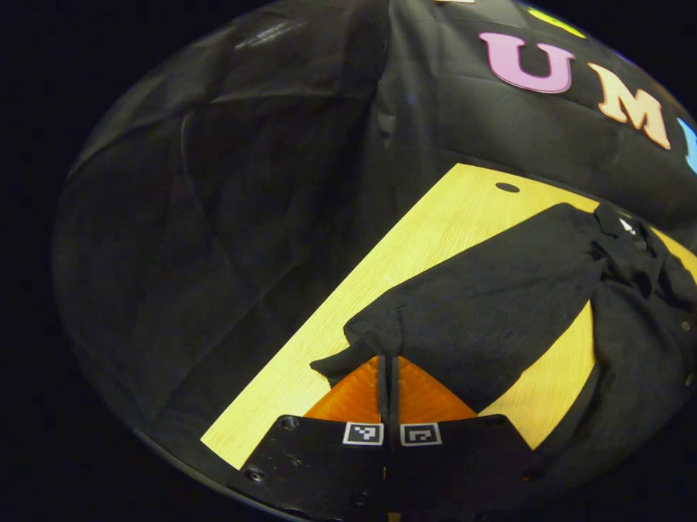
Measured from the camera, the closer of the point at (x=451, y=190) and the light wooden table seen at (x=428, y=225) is the light wooden table seen at (x=428, y=225).
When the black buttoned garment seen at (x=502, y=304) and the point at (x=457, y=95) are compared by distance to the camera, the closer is the black buttoned garment seen at (x=502, y=304).
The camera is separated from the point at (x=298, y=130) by 35.1 centimetres.
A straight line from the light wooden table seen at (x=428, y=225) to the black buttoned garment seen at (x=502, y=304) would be 15.4 centimetres long.
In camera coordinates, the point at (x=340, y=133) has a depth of 45.4 centimetres.
